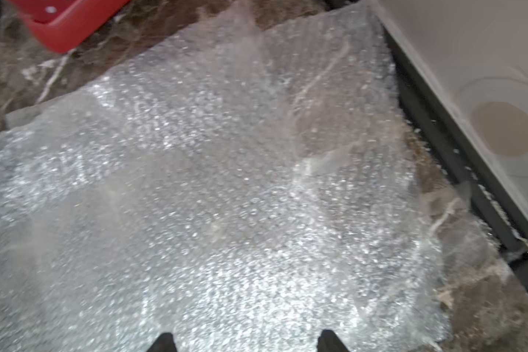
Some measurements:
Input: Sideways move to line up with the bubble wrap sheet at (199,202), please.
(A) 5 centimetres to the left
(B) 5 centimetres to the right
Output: A
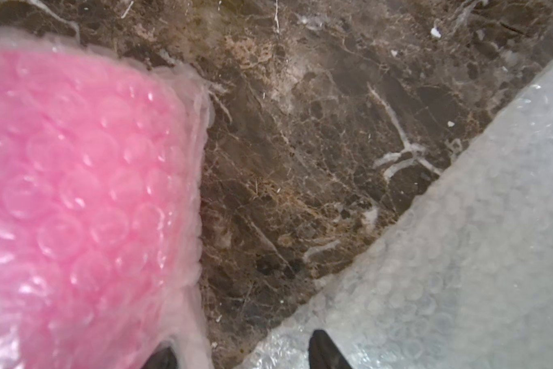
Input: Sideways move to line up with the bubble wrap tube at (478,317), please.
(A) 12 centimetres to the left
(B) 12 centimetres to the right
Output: B
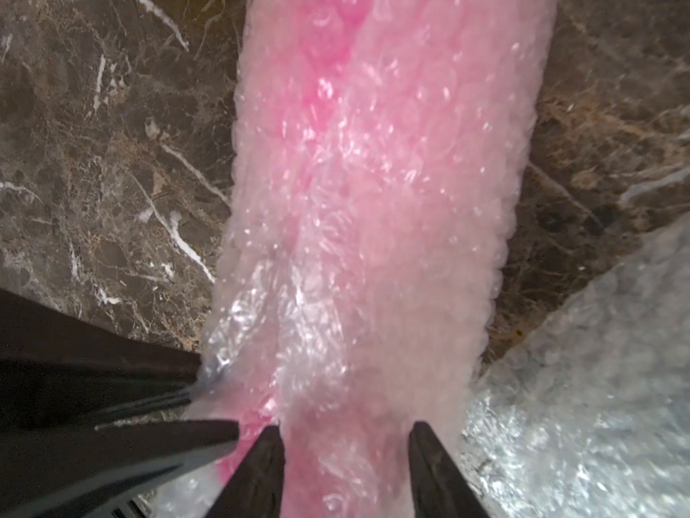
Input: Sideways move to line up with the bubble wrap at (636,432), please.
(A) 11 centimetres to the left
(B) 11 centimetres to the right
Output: B
